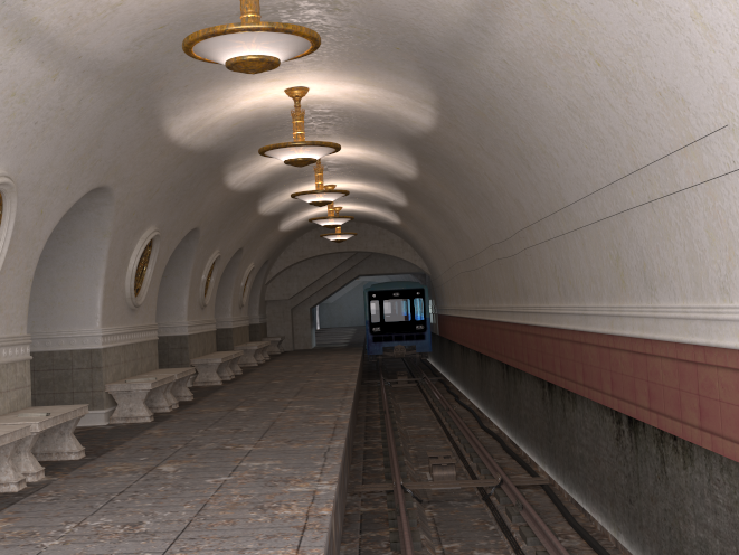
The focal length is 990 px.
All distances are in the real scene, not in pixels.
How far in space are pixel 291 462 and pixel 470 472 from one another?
646 centimetres

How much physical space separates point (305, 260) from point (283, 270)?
2.67ft

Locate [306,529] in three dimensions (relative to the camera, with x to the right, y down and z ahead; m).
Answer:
(-0.38, 1.53, 6.06)

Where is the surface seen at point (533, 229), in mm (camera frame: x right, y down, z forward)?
(1919, -560, 11745)

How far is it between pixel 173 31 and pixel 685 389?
517 centimetres

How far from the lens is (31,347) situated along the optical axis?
12.5 metres

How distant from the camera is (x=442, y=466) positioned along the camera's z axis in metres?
13.6

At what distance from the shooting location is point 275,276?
104 ft

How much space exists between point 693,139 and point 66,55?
4.82 meters

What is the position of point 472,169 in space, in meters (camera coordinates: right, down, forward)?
(1.34, -1.42, 13.06)

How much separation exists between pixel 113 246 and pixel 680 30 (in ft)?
29.1

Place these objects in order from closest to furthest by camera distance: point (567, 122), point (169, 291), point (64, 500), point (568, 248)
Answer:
point (64, 500) → point (567, 122) → point (568, 248) → point (169, 291)

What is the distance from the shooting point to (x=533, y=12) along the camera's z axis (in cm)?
677

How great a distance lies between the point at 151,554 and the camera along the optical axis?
5.59 meters

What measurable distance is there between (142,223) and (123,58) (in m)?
5.09

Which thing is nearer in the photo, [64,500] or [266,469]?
[64,500]

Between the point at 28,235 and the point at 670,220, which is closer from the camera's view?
the point at 670,220

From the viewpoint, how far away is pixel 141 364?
1468 centimetres

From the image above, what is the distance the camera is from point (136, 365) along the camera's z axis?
14.4m

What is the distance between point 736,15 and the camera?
15.2ft

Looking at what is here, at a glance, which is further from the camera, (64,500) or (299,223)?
(299,223)

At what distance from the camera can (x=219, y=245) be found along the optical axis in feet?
66.3

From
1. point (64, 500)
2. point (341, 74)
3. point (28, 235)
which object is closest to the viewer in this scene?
point (64, 500)
